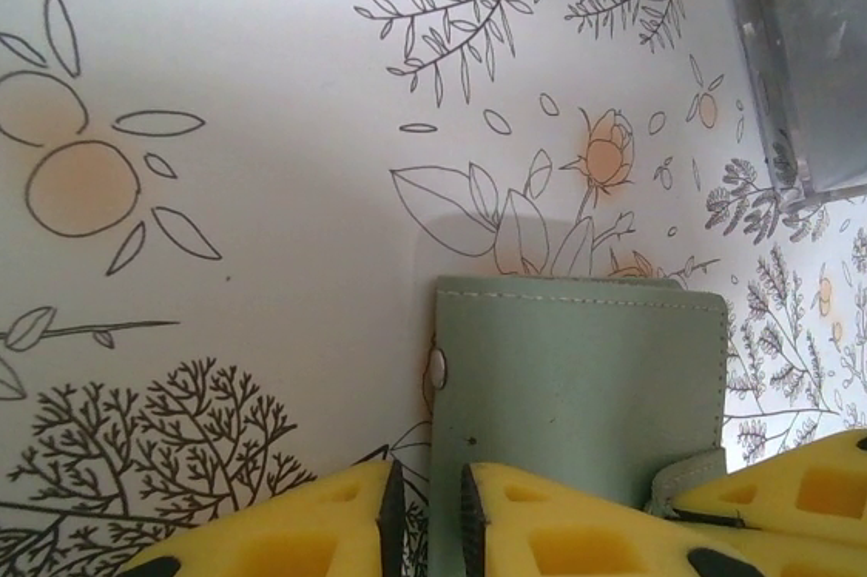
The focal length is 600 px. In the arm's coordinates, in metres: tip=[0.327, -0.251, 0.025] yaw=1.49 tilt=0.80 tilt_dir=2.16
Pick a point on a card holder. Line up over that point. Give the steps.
Card holder: pixel (586, 378)
Going straight down, the gripper lands at: (419, 483)
Gap right in the picture ≈ 0.030 m
Gap up in the picture ≈ 0.014 m
Picture right, in the arm's axes = (cos(yaw), sin(yaw)) = (cos(1.49), sin(1.49)) = (0.081, 0.997)
Picture up, in the arm's axes = (-sin(yaw), cos(yaw)) = (-0.997, 0.081)
Move = gap right * picture right + gap up * picture up = 0.030 * (0.081, 0.997) + 0.014 * (-0.997, 0.081) = (-0.012, 0.031) m
New position = tip + move = (0.327, -0.251) + (-0.012, 0.031) = (0.315, -0.220) m
Length of the move = sqrt((-0.012)^2 + 0.031^2) = 0.033 m
Lined up before moving (within 0.02 m)? 0.033 >= 0.02, so no
